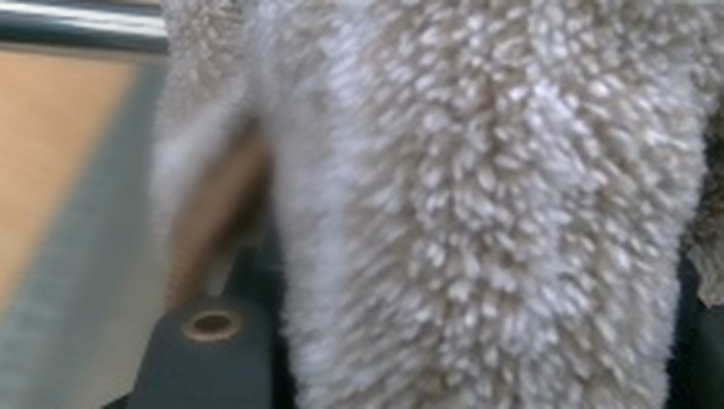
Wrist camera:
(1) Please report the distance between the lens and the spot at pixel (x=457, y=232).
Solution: 64 mm
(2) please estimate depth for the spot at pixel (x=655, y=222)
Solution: 66 mm
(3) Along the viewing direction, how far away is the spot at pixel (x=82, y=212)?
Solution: 383 mm
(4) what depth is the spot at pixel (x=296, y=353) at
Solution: 73 mm
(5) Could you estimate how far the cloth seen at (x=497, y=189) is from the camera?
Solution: 64 mm
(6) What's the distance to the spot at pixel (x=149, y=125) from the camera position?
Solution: 457 mm
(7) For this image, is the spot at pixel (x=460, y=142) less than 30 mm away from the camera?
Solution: no
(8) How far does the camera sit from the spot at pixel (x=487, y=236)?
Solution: 64 mm
